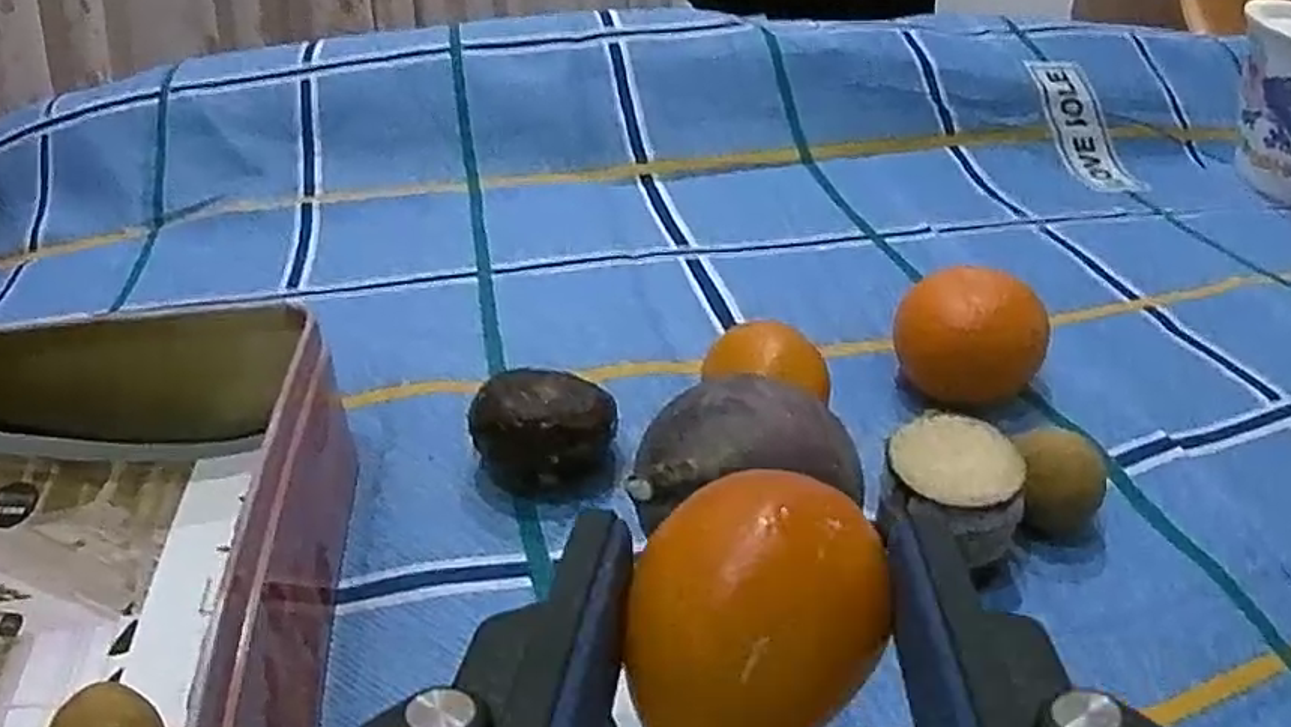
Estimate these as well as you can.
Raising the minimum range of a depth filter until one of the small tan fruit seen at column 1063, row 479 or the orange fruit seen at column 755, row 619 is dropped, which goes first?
the orange fruit

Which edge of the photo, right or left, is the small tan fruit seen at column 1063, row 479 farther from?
left

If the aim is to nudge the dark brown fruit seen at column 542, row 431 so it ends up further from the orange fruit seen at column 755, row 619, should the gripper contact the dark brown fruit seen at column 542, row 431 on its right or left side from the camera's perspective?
right

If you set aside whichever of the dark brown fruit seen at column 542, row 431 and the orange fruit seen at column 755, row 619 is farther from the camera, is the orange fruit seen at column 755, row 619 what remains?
yes

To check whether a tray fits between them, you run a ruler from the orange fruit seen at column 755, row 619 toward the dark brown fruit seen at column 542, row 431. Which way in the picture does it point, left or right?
left

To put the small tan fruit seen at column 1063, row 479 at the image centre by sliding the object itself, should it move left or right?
left

